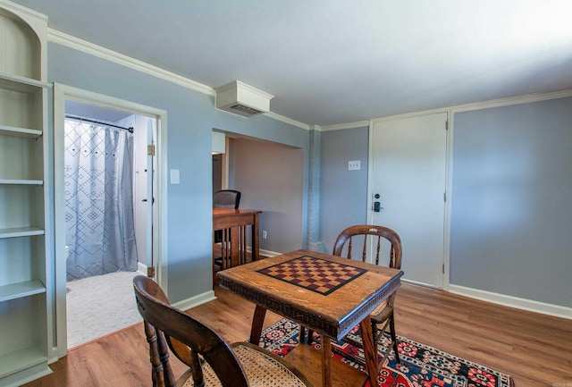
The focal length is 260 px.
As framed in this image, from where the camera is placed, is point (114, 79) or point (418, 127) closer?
point (114, 79)

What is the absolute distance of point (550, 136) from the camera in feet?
8.08

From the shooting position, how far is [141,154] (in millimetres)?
3361

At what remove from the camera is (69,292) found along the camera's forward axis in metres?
2.69

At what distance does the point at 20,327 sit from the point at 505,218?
409cm

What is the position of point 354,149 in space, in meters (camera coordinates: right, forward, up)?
(0.98, 3.67, 0.63)

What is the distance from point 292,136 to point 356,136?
0.91 metres

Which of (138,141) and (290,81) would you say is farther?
(138,141)

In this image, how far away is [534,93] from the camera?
249 cm

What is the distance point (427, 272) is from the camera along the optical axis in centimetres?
309

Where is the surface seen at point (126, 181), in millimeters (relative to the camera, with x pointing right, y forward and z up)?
(-2151, 3461, 157)

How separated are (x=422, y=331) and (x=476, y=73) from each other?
2153 millimetres

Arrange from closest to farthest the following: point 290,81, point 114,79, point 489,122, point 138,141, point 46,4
point 46,4, point 114,79, point 290,81, point 489,122, point 138,141

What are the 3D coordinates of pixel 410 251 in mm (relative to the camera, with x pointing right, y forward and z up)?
(1556, 3203, -725)

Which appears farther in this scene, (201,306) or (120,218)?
(120,218)

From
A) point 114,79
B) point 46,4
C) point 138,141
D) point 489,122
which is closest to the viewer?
point 46,4

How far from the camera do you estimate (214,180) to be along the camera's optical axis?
17.2ft

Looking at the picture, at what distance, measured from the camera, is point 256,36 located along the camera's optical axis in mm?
1638

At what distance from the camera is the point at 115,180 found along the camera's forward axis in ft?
11.2

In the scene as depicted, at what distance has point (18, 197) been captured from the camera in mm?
1573

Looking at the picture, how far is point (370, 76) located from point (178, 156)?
5.96ft

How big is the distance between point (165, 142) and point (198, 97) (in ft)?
1.84

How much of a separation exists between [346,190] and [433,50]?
2189 millimetres
